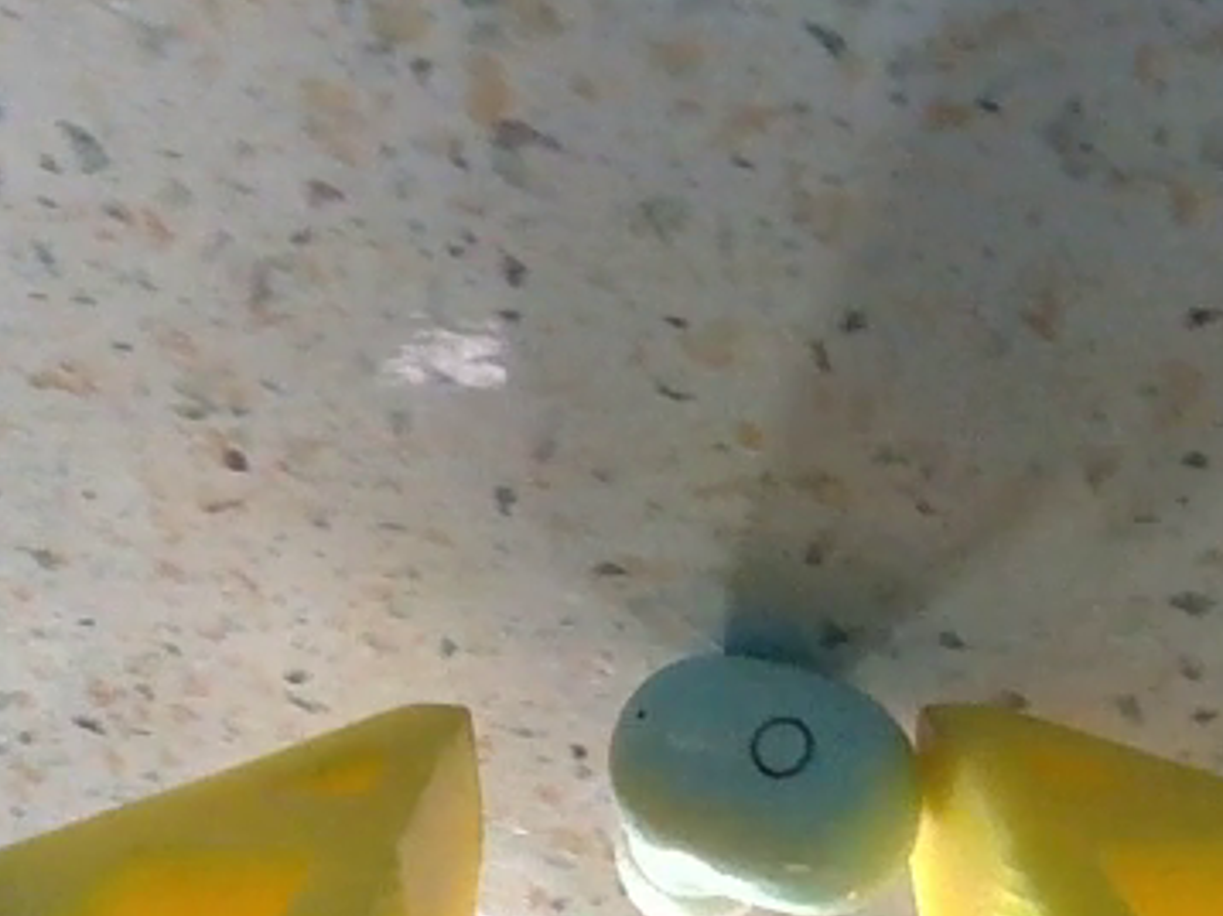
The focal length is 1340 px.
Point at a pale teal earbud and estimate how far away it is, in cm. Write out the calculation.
Position in the image: (763, 784)
Endpoints: (616, 803), (915, 772)
Apparent span = √((915 − 616)² + (803 − 772)²) = 301 px
Physical span ≈ 2.0 cm
Depth = focal length × physical span ÷ apparent span = 1340 × 2.0 ÷ 301 = 8.9 cm
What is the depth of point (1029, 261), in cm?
7.6
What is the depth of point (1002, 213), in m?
0.075
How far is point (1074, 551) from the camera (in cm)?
8.4
